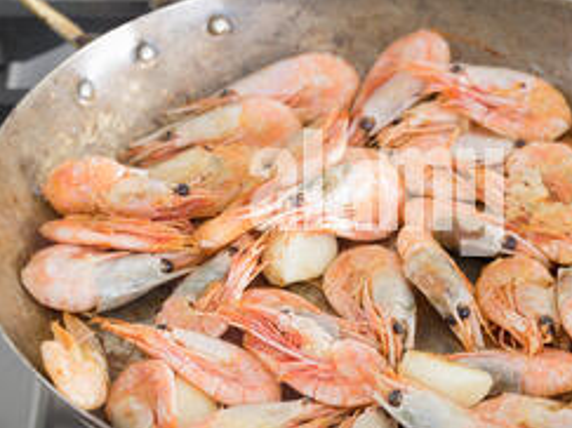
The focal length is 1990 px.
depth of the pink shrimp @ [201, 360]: 64.7 centimeters
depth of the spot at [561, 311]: 66.0 centimeters
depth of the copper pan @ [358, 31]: 74.1 centimeters
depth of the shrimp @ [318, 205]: 68.2 centimeters
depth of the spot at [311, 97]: 72.5 centimeters
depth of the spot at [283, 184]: 69.1 centimeters
